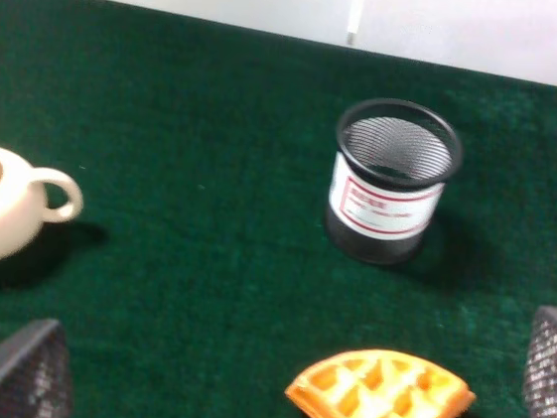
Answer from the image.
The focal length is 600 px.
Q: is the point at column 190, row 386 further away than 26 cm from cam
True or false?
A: True
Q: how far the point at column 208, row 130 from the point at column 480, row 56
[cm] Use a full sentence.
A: Between the point at column 208, row 130 and the point at column 480, row 56, the distance is 30.6 cm.
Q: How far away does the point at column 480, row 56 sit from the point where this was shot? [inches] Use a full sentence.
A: Relative to the camera, the point at column 480, row 56 sits at a depth of 25.3 in.
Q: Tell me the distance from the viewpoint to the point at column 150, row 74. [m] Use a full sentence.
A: The range from the camera to the point at column 150, row 74 is 0.597 m.
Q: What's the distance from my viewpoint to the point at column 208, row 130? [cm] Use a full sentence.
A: Looking through the camera, the point at column 208, row 130 is about 55.2 cm away.
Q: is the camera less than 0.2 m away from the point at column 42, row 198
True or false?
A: False
